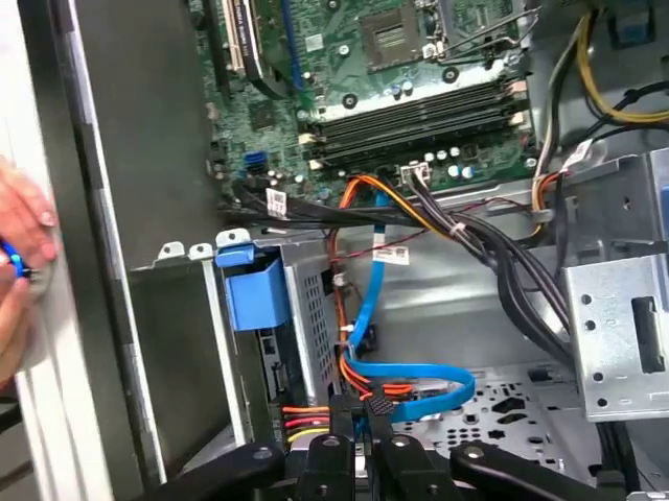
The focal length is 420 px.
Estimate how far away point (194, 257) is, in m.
0.200
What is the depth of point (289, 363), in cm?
20.1
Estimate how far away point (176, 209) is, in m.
0.254
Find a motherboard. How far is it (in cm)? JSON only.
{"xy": [328, 91], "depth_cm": 31.6}
